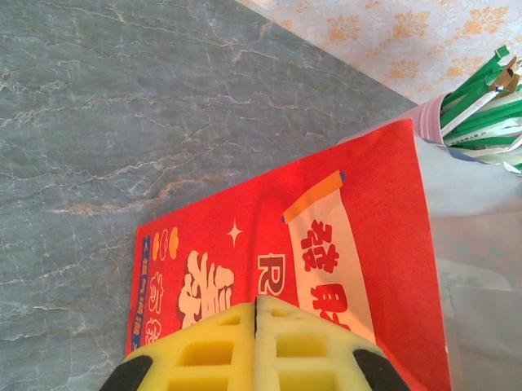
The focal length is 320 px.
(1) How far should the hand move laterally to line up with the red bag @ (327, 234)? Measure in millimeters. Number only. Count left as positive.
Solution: -20
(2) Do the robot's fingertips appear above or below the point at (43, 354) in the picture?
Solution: above
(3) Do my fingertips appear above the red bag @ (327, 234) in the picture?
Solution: no
